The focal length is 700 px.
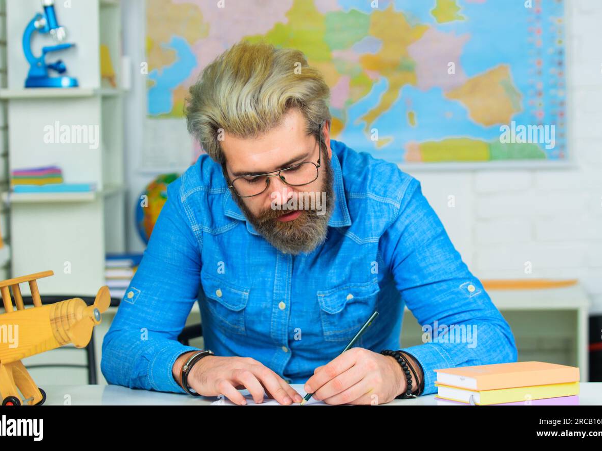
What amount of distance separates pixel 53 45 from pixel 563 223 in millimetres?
1902

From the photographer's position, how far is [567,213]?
2.61m

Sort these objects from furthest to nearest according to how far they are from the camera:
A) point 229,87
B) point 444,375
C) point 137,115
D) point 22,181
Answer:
point 137,115 > point 22,181 > point 229,87 > point 444,375

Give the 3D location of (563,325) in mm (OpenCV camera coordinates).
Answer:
(968, 370, 2582)

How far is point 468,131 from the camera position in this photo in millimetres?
2578

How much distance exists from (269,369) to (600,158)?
1.97m

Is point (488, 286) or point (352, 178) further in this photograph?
point (488, 286)

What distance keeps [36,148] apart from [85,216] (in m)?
0.27

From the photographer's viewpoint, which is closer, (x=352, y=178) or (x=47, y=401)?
(x=47, y=401)

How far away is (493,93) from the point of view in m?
2.56

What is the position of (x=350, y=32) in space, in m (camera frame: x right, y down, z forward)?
(0.18, -0.71, 2.58)

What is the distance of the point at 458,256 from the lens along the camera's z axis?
4.29 feet

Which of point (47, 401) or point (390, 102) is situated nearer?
point (47, 401)

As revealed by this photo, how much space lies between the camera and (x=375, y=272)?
1389 millimetres

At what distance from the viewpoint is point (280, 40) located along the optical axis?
260 centimetres

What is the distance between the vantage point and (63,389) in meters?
1.16

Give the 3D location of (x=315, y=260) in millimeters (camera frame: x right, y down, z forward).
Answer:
(29, 69, 1391)

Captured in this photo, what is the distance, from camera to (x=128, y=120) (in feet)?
8.77

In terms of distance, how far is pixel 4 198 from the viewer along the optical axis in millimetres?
2245

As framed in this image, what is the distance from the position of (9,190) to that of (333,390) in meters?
1.64

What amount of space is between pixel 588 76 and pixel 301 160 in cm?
173

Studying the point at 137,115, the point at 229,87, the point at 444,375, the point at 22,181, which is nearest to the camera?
the point at 444,375

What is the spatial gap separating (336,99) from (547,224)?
0.92m
